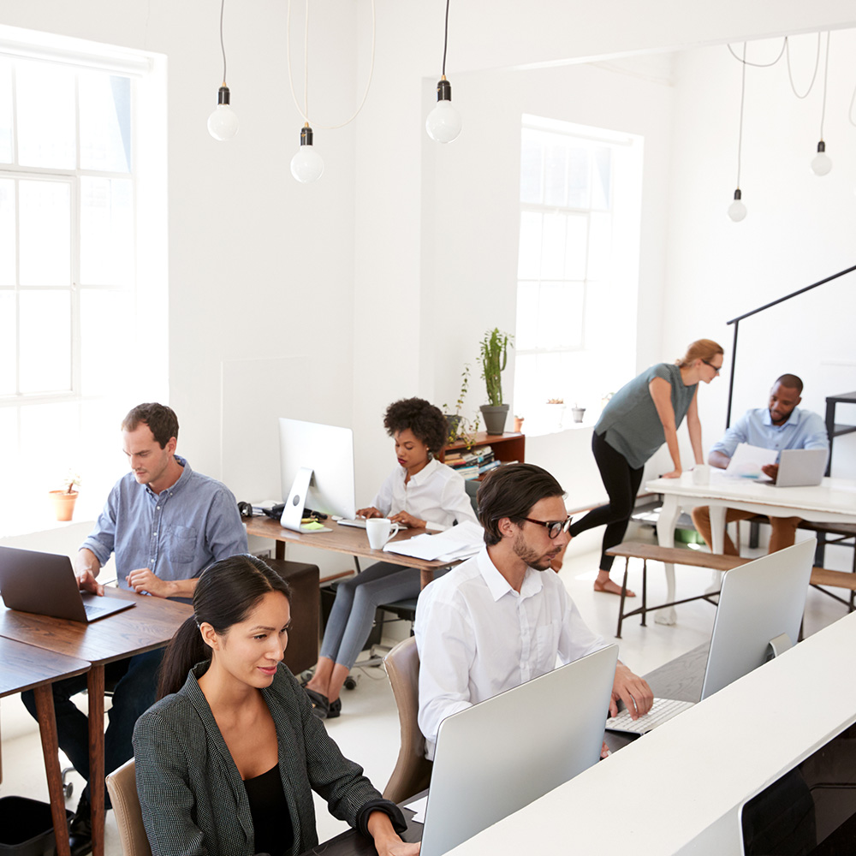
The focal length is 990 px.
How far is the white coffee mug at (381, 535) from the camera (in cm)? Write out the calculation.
Edge pixels: (365, 526), (400, 526)
Real size ≈ 14.4 cm
Size in pixels = 400 - 365 = 35 px
Depth = focal length * real size / size in pixels = 990 * 14.4 / 35 = 407.3 cm
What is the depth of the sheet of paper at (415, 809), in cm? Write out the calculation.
Edge pixels: (423, 796), (423, 823)
Real size ≈ 5.4 cm
Size in pixels = 823 - 796 = 27 px
Depth = focal length * real size / size in pixels = 990 * 5.4 / 27 = 198.0 cm
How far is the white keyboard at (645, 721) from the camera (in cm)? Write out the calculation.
Edge pixels: (608, 730), (689, 702)
Real size ≈ 20.0 cm
Size in pixels = sqrt((689 - 608)^2 + (730 - 702)^2) = 86 px
Depth = focal length * real size / size in pixels = 990 * 20.0 / 86 = 230.2 cm
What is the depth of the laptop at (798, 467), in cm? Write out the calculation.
Edge pixels: (778, 467), (825, 467)
Real size ≈ 25.0 cm
Size in pixels = 825 - 778 = 47 px
Depth = focal length * real size / size in pixels = 990 * 25.0 / 47 = 526.6 cm
